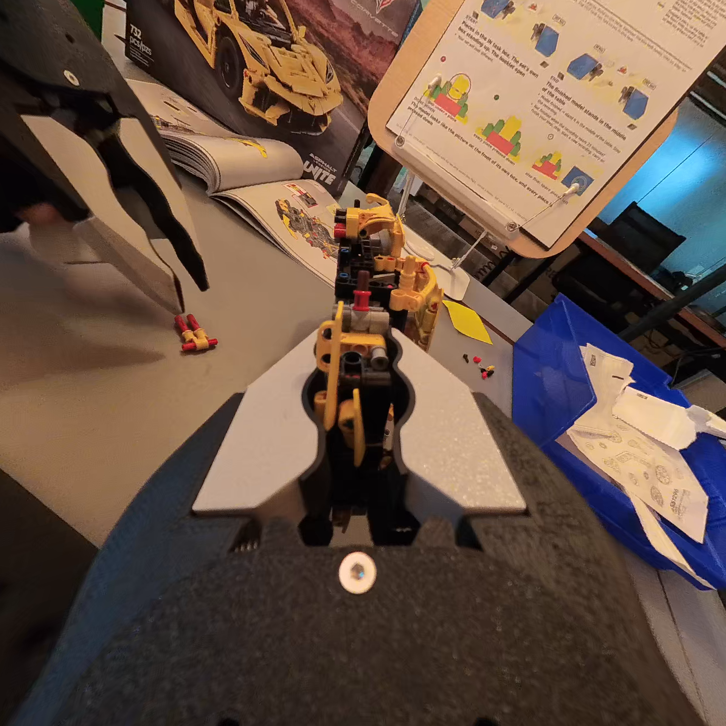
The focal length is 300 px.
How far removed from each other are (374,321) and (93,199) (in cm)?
15.1

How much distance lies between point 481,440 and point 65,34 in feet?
0.848

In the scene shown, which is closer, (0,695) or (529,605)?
(529,605)

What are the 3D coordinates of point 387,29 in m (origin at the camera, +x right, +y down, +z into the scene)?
(0.032, -0.442, 0.403)

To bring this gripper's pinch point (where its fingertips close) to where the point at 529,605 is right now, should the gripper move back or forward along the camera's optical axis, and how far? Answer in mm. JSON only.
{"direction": "back", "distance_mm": 106}

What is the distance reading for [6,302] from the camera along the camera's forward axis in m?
0.177

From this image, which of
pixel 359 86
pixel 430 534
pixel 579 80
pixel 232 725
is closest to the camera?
pixel 232 725

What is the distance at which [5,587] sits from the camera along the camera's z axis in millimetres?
102

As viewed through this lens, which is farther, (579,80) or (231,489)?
(579,80)

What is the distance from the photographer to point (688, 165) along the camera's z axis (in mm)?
2724

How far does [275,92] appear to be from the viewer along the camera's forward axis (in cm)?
46.6

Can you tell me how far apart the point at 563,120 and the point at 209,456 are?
1.772 ft

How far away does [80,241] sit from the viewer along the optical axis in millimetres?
164

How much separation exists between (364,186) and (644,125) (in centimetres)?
145.6

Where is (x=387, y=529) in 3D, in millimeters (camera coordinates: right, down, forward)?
(9, 61, 111)

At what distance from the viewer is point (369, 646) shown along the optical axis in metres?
0.042

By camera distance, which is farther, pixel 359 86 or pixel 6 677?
pixel 359 86

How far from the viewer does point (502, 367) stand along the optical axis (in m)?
0.442

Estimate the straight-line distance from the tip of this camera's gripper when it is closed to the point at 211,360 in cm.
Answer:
12.8

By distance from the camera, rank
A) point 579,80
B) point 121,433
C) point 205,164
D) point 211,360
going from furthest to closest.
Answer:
point 579,80 > point 205,164 > point 211,360 > point 121,433

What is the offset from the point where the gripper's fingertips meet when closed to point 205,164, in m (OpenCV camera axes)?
(-0.170, -0.200, 0.179)

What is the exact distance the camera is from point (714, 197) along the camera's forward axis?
2746mm

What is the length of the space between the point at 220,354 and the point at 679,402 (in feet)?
1.889

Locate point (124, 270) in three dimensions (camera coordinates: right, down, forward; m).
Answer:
(-0.131, -0.051, 0.168)

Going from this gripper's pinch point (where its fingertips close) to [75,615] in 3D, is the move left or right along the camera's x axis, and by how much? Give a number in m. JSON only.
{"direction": "left", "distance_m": 0.045}

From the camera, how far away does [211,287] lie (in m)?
0.264

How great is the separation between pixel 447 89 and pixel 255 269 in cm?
36.0
